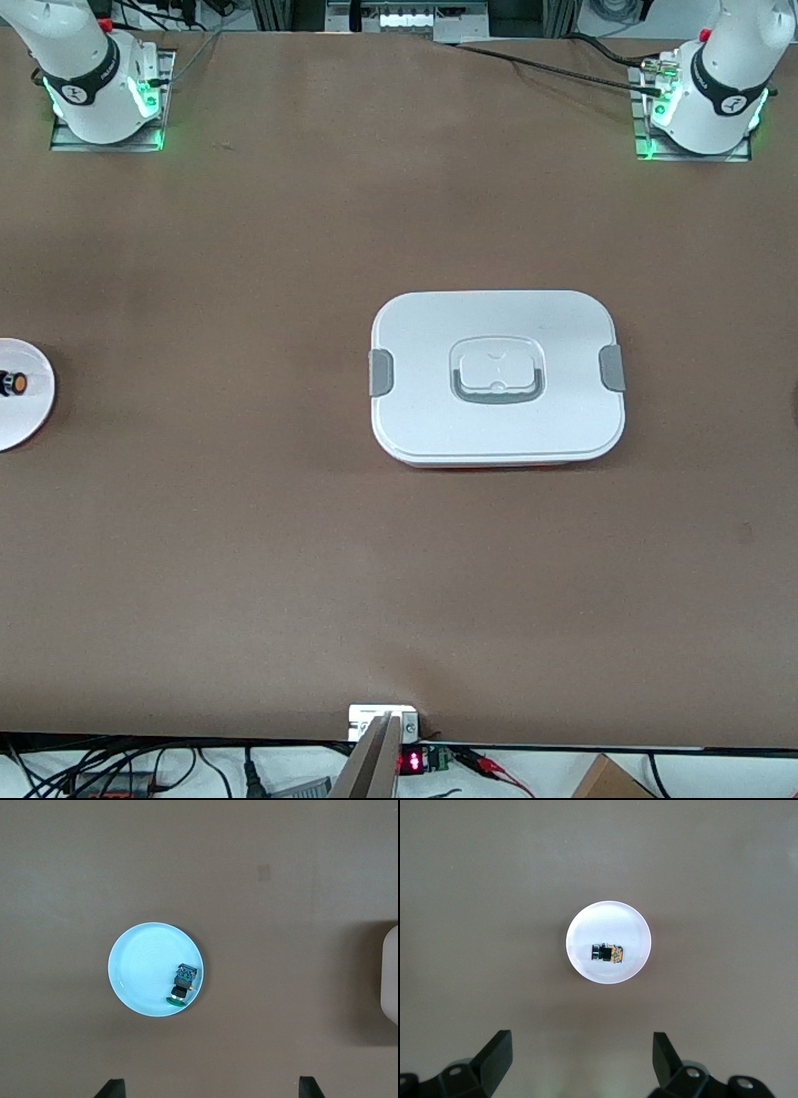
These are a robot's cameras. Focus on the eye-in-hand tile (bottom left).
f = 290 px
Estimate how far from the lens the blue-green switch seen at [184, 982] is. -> 0.56 m
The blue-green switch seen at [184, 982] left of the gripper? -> yes
